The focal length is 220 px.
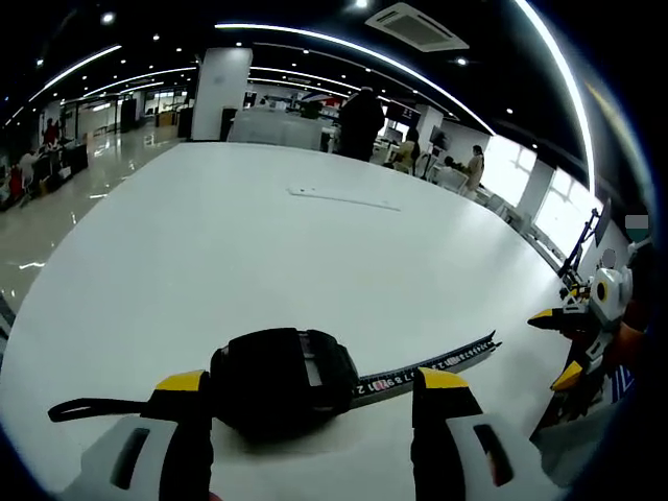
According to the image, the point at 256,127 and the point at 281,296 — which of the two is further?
the point at 256,127

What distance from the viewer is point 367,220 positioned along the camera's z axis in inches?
16.52

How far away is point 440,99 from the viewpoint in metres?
4.208

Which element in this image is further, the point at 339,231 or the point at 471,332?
the point at 339,231

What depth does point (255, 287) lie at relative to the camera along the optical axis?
0.756 feet

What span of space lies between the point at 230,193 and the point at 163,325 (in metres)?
0.302

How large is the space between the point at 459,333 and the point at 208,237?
0.362m

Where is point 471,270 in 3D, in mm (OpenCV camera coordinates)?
(299, 12, 373)

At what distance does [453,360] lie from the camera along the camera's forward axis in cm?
20.2

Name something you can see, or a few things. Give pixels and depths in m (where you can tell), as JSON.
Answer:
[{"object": "case", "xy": [281, 379], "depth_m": 0.090}, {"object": "blade", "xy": [428, 365]}]

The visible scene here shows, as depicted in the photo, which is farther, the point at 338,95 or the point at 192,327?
the point at 338,95

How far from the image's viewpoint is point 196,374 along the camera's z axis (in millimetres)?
87

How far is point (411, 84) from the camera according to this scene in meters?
4.088

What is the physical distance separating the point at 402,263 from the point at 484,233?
537mm

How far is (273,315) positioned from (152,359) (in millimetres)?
127

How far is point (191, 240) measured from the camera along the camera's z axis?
0.861 feet

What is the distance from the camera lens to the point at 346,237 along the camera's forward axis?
35.0 cm

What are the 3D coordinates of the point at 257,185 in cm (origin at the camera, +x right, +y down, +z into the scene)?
(-14.2, -17.3, 44.4)
